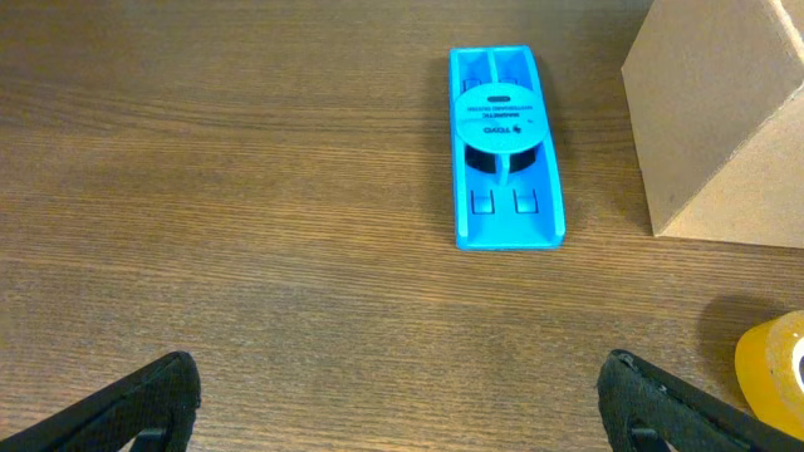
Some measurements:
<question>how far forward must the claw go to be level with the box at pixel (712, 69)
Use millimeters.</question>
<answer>114mm.</answer>
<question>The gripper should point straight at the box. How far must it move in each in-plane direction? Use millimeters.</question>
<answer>132mm right and 57mm up.</answer>
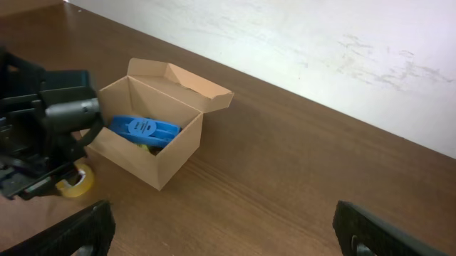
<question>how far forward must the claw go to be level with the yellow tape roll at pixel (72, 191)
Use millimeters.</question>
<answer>229mm.</answer>
